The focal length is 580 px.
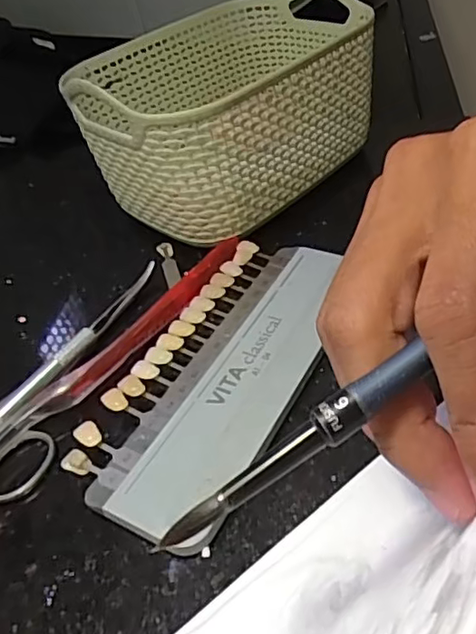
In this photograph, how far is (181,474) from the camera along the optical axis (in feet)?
0.691

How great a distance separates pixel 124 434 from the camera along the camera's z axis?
0.765 ft

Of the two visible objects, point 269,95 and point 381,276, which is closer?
point 381,276

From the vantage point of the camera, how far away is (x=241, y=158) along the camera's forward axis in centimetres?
27.1

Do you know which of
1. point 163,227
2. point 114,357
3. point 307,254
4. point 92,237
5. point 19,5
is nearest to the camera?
point 114,357

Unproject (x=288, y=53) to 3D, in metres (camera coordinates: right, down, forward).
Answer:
(0.035, -0.181, 0.379)

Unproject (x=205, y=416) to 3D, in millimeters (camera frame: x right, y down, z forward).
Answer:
(-12, 37, 227)

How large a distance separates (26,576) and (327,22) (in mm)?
322

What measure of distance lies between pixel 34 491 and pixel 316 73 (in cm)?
22.3

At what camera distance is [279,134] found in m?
0.281

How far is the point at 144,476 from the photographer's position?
0.212 metres

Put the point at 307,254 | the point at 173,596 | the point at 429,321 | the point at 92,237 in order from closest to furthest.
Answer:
the point at 429,321 < the point at 173,596 < the point at 307,254 < the point at 92,237

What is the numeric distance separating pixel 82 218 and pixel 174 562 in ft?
1.380

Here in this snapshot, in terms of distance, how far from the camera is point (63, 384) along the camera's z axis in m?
0.250

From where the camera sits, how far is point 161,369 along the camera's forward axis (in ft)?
0.815

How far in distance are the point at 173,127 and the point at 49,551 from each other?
0.168 metres

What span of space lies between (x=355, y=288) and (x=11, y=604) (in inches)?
5.91

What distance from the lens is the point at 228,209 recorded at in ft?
0.938

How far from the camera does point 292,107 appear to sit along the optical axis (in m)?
0.278

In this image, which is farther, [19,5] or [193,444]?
[19,5]

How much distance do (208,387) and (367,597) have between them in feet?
0.322

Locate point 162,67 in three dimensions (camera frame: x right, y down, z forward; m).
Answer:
(-0.047, -0.155, 0.350)

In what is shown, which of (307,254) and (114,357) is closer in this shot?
(114,357)
